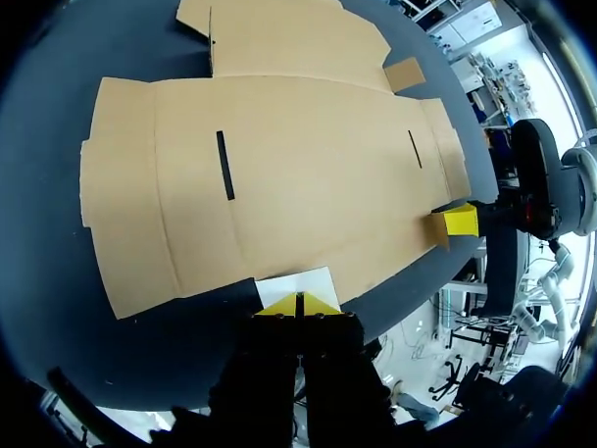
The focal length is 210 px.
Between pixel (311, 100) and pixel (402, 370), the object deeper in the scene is pixel (402, 370).
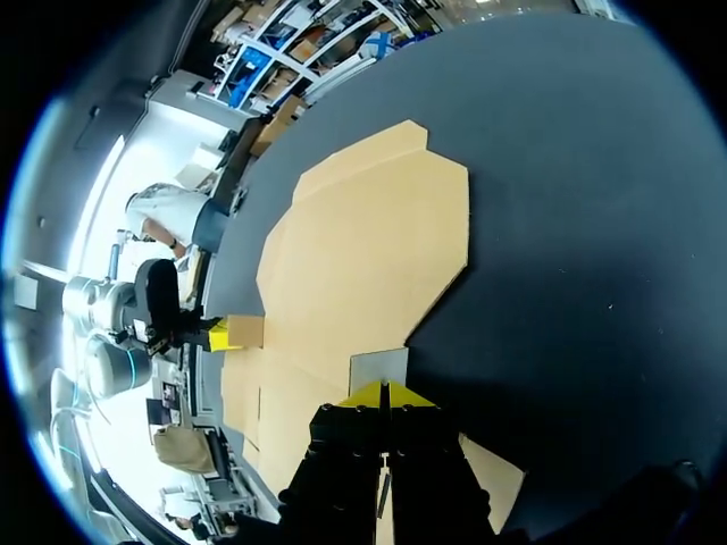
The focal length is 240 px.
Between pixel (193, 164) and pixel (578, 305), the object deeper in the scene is pixel (193, 164).
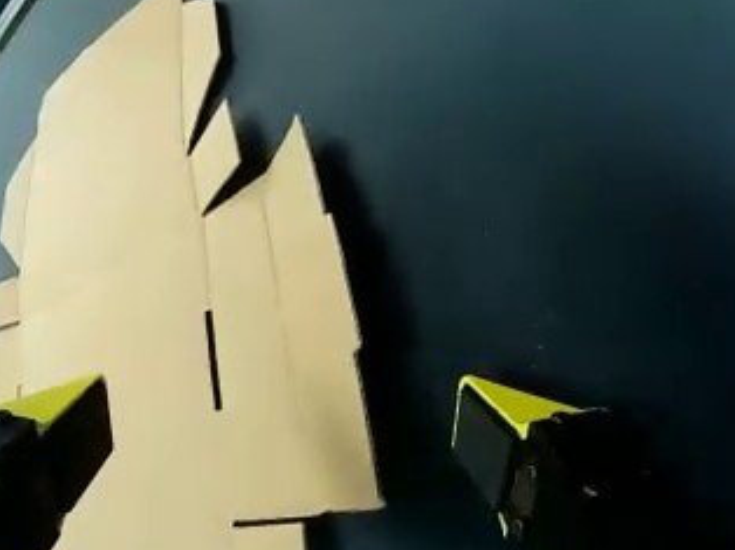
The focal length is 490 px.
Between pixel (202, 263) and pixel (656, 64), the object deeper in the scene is pixel (202, 263).
